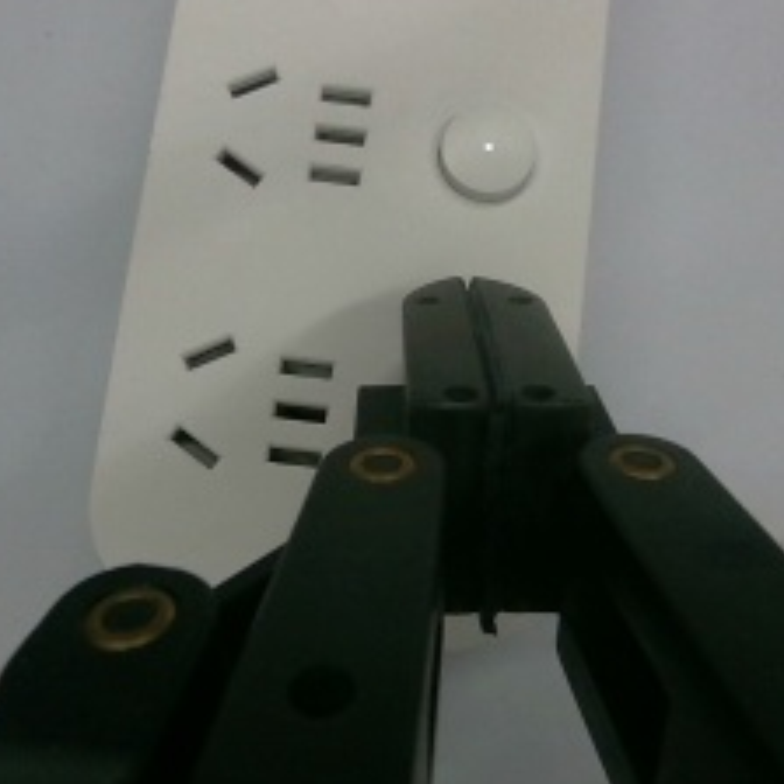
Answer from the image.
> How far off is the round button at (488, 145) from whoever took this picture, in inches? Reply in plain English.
Measured from the camera, the round button at (488, 145) is 4.6 in away.
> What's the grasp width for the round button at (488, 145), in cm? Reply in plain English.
The width of the round button at (488, 145) is 1.5 cm.
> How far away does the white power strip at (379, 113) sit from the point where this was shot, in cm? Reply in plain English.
Seen from the camera, the white power strip at (379, 113) lies at a depth of 11.7 cm.
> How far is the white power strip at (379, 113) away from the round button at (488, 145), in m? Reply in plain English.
In the real scene, the white power strip at (379, 113) and the round button at (488, 145) are separated by 0.017 m, point to point.
